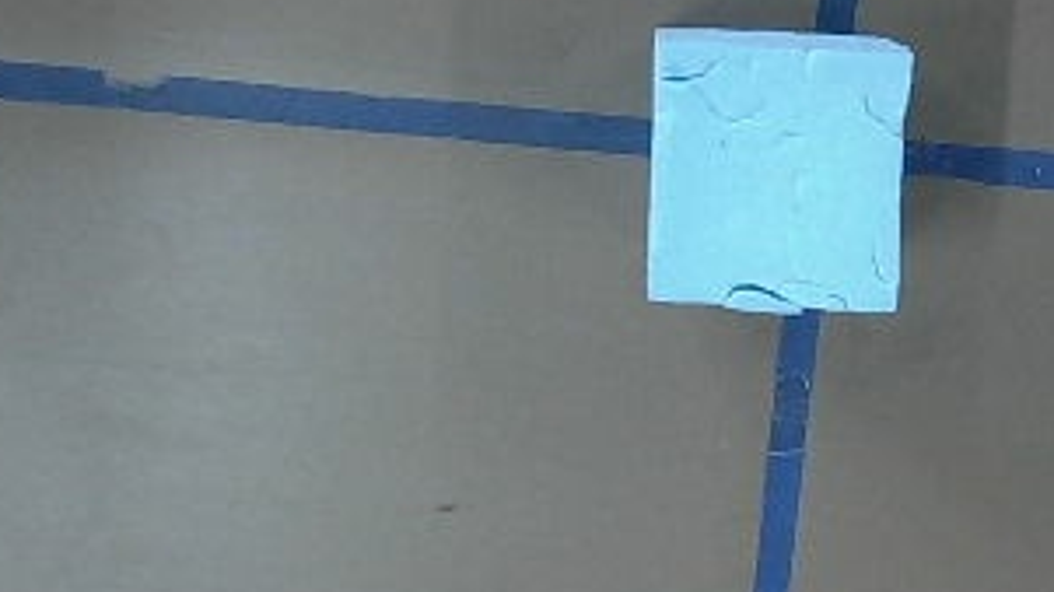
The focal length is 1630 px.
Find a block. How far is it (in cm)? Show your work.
Pixel: (772, 124)
Edge pixels: (773, 309), (785, 33)
Size in pixels = √((785 - 773)² + (309 - 33)²) = 276 px
Actual size ≈ 6.4 cm
Depth = focal length · actual size / size in pixels = 1630 · 6.4 / 276 = 37.8 cm
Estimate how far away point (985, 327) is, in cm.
44.3
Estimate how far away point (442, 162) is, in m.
0.434
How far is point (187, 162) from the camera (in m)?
0.435
